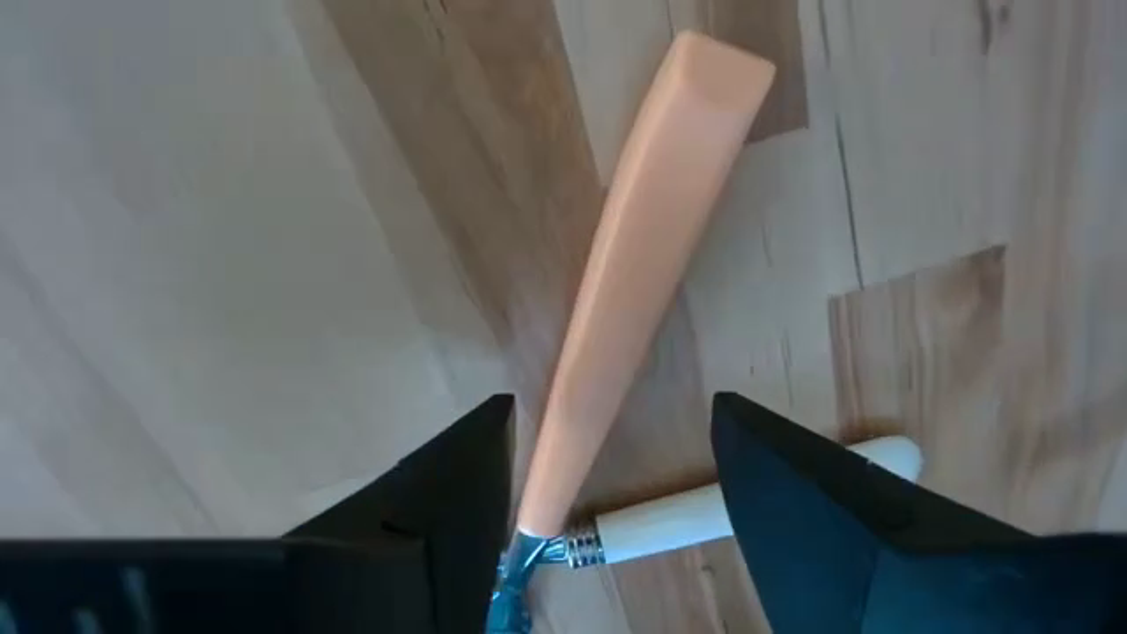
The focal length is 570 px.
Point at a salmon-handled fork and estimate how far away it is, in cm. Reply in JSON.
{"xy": [634, 284], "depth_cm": 11.5}
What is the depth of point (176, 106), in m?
0.101
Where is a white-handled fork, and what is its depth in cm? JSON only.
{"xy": [705, 515], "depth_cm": 14.8}
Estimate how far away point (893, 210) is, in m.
0.125
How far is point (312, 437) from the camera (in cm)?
13.0
